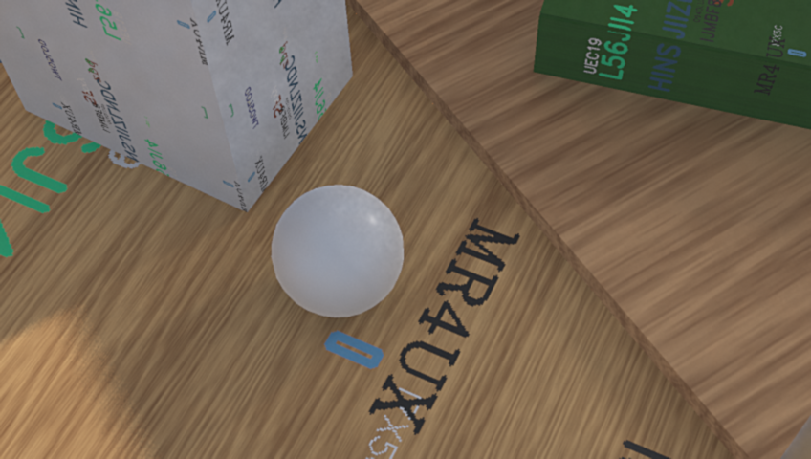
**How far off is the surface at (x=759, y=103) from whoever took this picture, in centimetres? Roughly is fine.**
around 35 cm

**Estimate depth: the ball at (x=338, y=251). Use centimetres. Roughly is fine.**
around 30 cm

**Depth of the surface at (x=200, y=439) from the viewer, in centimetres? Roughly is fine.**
around 30 cm

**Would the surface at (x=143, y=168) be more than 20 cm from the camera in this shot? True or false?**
true

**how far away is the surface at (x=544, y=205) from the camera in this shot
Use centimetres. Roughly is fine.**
around 34 cm

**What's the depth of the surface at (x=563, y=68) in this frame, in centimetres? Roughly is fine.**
around 36 cm

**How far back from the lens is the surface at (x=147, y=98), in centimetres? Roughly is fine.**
around 32 cm

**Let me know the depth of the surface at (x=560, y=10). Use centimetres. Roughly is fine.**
around 35 cm

